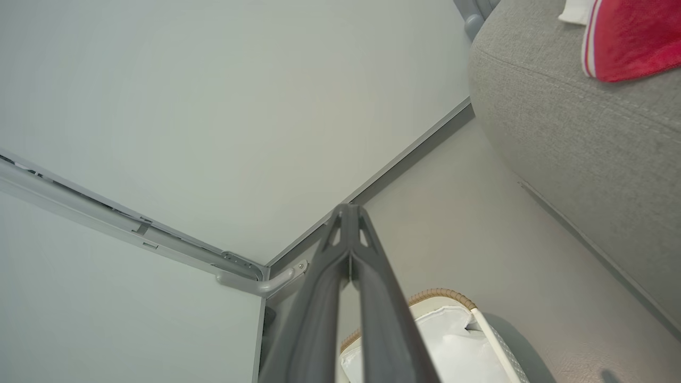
> Estimate the camera's range to the seat at (574, 122).
0.191 m.
> Looking at this photo, what's the depth of the surface at (215, 106)?
0.562 m.
> Which is the more distant of the surface at (400, 55) and the surface at (507, 78)?
The surface at (400, 55).
